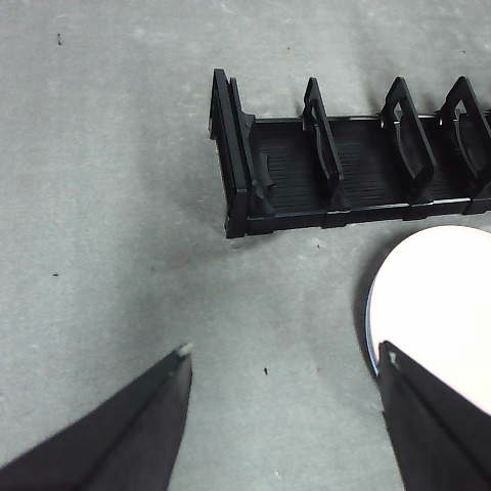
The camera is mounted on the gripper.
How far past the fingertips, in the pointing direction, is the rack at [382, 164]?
14.1 inches.
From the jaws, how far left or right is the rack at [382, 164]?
Right 3.7 inches.
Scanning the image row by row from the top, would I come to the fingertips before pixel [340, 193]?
No.
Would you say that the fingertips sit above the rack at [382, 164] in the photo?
No.
